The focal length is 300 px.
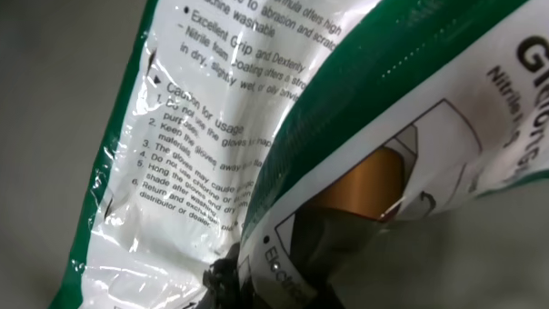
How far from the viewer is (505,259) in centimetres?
9.7

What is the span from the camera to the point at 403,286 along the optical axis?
0.103 m

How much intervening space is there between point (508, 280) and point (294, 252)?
81 millimetres

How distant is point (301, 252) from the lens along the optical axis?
71mm

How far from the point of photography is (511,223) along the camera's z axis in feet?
0.313

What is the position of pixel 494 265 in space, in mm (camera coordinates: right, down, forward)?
(74, 37, 98)

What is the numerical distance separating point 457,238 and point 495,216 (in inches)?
0.54

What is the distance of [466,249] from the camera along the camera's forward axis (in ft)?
0.323

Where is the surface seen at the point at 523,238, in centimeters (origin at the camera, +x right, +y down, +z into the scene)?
(8.1, 2.8, 9.6)

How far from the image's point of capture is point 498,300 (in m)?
0.099

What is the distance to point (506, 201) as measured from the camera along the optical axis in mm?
95

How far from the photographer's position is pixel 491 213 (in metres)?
0.096

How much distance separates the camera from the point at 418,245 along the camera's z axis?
100 millimetres

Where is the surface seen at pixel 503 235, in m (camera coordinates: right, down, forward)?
(0.075, 0.027, 0.096)
